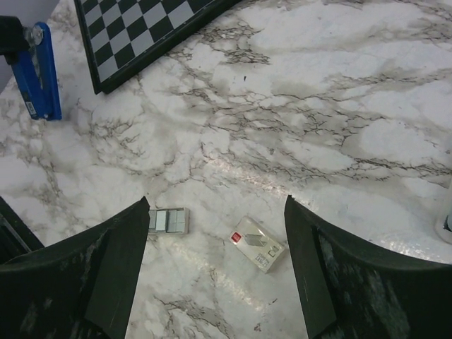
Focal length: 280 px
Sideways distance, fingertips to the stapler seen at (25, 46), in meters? left: 0.283 meters
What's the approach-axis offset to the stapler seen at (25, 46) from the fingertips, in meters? 0.314 meters
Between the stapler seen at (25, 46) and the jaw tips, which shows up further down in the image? the jaw tips
